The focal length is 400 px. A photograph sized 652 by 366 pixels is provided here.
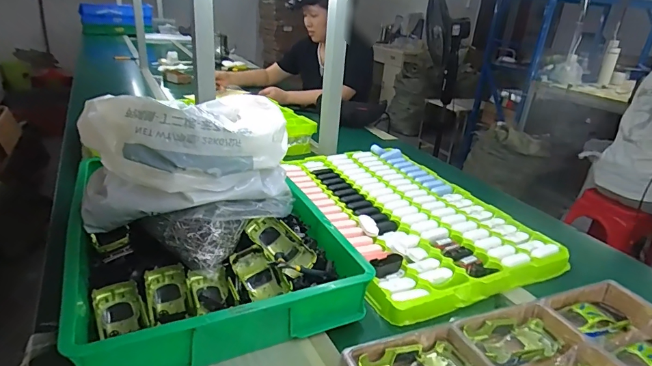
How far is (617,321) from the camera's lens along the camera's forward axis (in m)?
0.566

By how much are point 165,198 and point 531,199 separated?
2.244 meters

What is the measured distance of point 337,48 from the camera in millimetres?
1029

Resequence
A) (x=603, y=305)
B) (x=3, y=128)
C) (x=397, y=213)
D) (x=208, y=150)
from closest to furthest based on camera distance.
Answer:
1. (x=208, y=150)
2. (x=603, y=305)
3. (x=397, y=213)
4. (x=3, y=128)

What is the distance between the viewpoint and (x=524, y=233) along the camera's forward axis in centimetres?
79.9

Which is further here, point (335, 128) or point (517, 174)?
point (517, 174)

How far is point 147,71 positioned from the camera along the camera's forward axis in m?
2.105

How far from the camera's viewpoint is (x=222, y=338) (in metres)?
0.468

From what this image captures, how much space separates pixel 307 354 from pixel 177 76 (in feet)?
5.646

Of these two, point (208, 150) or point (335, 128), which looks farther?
point (335, 128)

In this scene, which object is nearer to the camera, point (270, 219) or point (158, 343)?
point (158, 343)

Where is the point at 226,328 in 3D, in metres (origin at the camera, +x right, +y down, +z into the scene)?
(-0.113, 0.165, 0.459)

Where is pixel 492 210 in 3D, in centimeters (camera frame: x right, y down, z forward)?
(35.9, 6.0, 87.1)

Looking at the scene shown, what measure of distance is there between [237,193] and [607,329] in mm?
558

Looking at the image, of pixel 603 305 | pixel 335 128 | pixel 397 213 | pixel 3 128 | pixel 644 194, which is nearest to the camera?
pixel 603 305

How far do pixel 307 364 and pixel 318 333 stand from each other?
0.052m

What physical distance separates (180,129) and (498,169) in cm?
215.1

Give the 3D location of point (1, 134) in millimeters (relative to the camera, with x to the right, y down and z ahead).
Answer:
(-1714, -258, 2127)

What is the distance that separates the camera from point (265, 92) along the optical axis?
160.9 cm

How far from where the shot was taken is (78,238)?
58.2 centimetres

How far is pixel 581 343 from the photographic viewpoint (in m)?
0.500

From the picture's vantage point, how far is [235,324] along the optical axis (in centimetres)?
46.2

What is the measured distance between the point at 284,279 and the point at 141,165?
0.250 m
